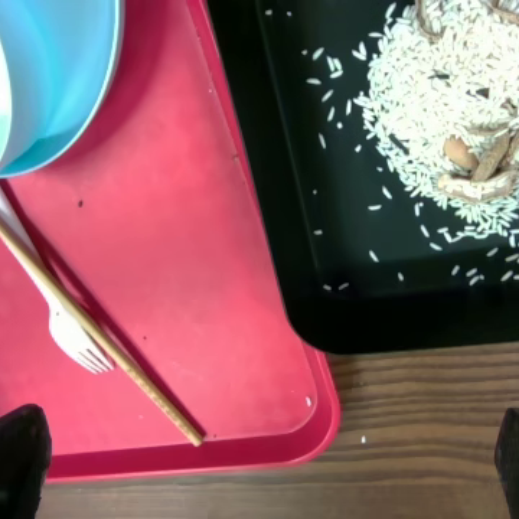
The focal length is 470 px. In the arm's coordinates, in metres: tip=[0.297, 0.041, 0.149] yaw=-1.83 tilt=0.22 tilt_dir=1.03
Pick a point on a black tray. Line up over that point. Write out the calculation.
Black tray: at (320, 185)
Going straight down, the gripper lands at: (338, 218)
Offset right in the image ≈ -0.010 m
Offset up in the image ≈ 0.017 m
Image right, in the arm's axes = (cos(yaw), sin(yaw)) = (cos(-1.83), sin(-1.83)) = (-0.256, -0.967)
Image up, in the arm's axes = (-sin(yaw), cos(yaw)) = (0.967, -0.256)
Move = offset right × image right + offset up × image up = -0.010 × (-0.256, -0.967) + 0.017 × (0.967, -0.256) = (0.019, 0.005) m
Goal = tip + move = (0.297, 0.041) + (0.019, 0.005) = (0.316, 0.046) m
Length of the move = √(0.019² + 0.005²) = 0.01965 m
Lined up to begin with (within 0.02 m)? 0.01965 < 0.02, so yes
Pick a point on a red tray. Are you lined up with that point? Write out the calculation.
Red tray: at (137, 211)
Going straight down, the gripper lands at: (338, 218)
Offset right in the image ≈ -0.113 m
Offset up in the image ≈ -0.003 m
Image right, in the arm's axes = (cos(yaw), sin(yaw)) = (cos(-1.83), sin(-1.83)) = (-0.256, -0.967)
Image up, in the arm's axes = (-sin(yaw), cos(yaw)) = (0.967, -0.256)
Move = offset right × image right + offset up × image up = -0.113 × (-0.256, -0.967) + (-0.003) × (0.967, -0.256) = (0.026, 0.110) m
Goal = tip + move = (0.297, 0.041) + (0.026, 0.110) = (0.323, 0.151) m
Length of the move = √(0.026² + 0.110²) = 0.113 m
Lined up (within 0.02 m)? 0.113 ≥ 0.02, so no
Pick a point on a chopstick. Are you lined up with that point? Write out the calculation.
Chopstick: at (61, 293)
Going straight down, the gripper lands at: (338, 218)
Offset right in the image ≈ -0.167 m
Offset up in the image ≈ -0.057 m
Image right, in the arm's axes = (cos(yaw), sin(yaw)) = (cos(-1.83), sin(-1.83)) = (-0.256, -0.967)
Image up, in the arm's axes = (-sin(yaw), cos(yaw)) = (0.967, -0.256)
Move = offset right × image right + offset up × image up = -0.167 × (-0.256, -0.967) + (-0.057) × (0.967, -0.256) = (-0.012, 0.176) m
Goal = tip + move = (0.297, 0.041) + (-0.012, 0.176) = (0.285, 0.217) m
Length of the move = √((-0.012)² + 0.176²) = 0.176 m
Lined up (within 0.02 m)? 0.176 ≥ 0.02, so no
